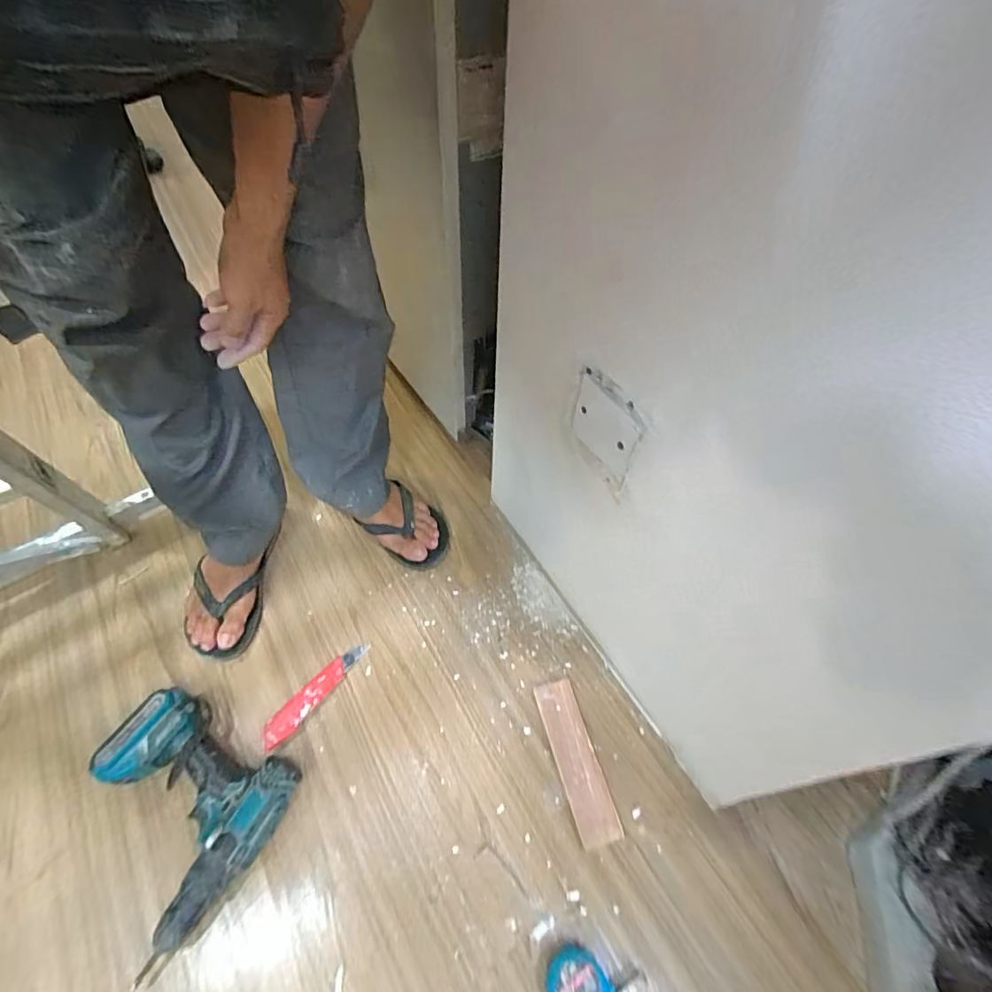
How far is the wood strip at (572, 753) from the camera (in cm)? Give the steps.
Edges: (551, 681), (606, 846)
True size: about 22.6 cm
Size in pixels = sqrt((606 - 551)^2 + (846 - 681)^2) = 174 px
Focal length: about 520 px
Distance = focal length * true size / size in pixels = 520 * 22.6 / 174 = 67.5 cm
